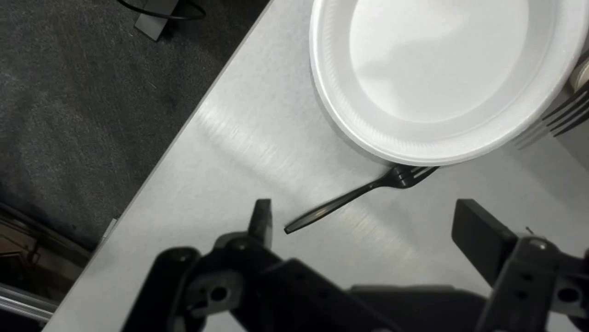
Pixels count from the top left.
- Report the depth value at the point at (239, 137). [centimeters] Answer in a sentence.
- The depth is 33.0 centimeters.
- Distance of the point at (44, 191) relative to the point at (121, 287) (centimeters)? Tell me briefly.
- Best guess: 104.9 centimeters.
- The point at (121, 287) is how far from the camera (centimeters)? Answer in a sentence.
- It's roughly 39.4 centimeters from the lens.
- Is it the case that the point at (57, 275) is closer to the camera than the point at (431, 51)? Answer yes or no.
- no
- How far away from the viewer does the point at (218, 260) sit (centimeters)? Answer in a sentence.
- The depth is 11.4 centimeters.
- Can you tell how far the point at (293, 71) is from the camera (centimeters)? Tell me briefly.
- 30.9 centimeters or so.
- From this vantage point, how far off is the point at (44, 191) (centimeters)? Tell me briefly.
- 118.9 centimeters from the camera.
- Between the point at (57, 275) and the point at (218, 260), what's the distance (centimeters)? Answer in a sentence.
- That's roughly 136.9 centimeters.
